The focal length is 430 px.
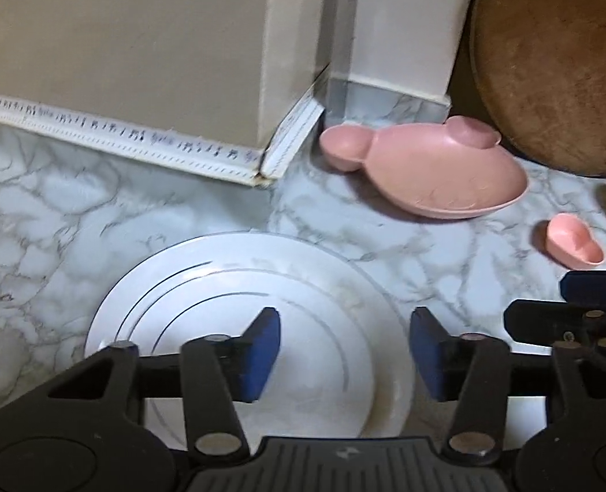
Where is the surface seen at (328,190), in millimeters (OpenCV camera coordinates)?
(25, -55, 426)

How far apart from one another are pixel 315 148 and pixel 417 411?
0.302 metres

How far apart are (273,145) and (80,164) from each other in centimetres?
19.7

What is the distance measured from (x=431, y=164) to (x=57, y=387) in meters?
0.454

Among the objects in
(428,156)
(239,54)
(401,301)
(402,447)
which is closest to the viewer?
(402,447)

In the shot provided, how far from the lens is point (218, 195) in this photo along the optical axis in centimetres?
35.4

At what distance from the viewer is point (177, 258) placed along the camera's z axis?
30.1 cm

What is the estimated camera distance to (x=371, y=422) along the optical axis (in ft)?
0.768

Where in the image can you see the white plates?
(235, 320)

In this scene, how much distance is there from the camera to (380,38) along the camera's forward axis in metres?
0.464

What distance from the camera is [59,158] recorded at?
386 mm

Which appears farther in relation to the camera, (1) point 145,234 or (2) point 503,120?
(2) point 503,120

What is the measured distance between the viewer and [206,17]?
0.873ft

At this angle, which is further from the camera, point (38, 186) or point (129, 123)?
point (38, 186)

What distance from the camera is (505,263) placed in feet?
1.215

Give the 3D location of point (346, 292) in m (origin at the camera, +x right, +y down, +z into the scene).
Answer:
(0.029, 0.032, 0.296)

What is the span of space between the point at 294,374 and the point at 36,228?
27.2 cm

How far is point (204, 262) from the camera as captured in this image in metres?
0.308
